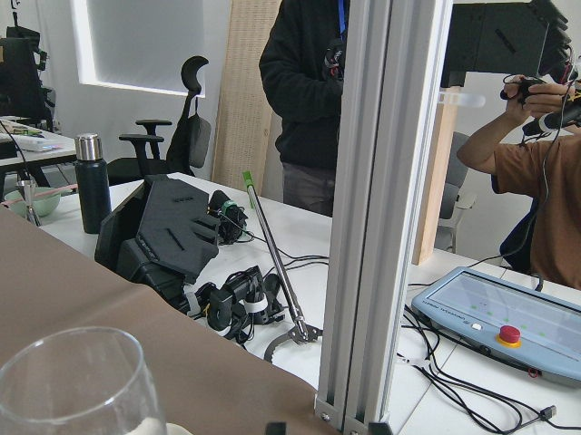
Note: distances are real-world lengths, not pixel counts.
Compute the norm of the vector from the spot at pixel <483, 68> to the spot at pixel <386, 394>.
About 659 mm
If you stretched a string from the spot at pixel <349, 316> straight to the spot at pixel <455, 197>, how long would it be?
About 1846 mm
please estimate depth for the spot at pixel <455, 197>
About 2039 mm
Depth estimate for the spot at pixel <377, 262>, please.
About 333 mm
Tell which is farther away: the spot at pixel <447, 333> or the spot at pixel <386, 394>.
The spot at pixel <447, 333>
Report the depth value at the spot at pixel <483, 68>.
About 788 mm
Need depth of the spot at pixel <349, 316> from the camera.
About 359 mm
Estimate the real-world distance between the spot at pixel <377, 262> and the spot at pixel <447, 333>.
About 483 mm
